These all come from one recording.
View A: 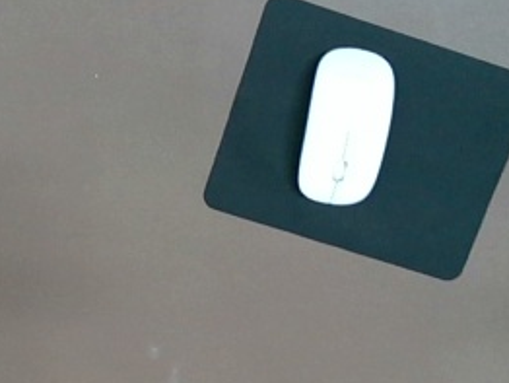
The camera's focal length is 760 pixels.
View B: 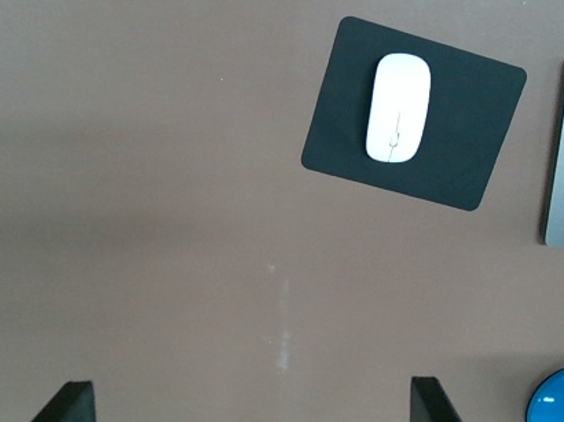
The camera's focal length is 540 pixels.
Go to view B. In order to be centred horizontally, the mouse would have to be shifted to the left.
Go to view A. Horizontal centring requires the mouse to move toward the left.
